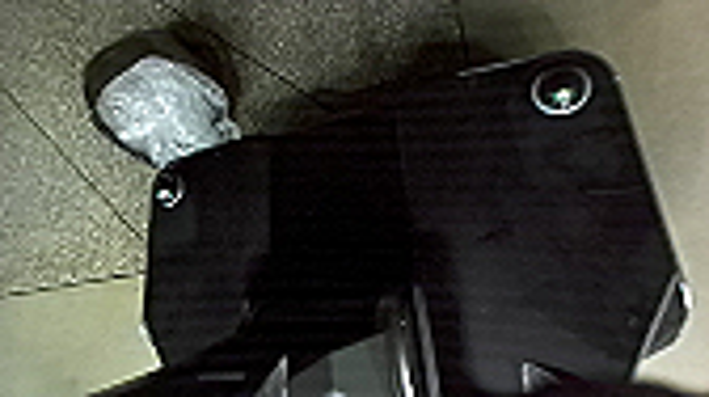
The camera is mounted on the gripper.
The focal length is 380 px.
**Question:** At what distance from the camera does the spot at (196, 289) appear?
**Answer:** 546 millimetres

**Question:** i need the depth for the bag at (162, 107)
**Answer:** 748 millimetres

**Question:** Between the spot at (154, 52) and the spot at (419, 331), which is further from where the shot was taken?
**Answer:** the spot at (154, 52)

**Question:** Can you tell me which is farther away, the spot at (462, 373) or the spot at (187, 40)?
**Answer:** the spot at (187, 40)

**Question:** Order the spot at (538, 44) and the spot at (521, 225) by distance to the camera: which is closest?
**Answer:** the spot at (521, 225)

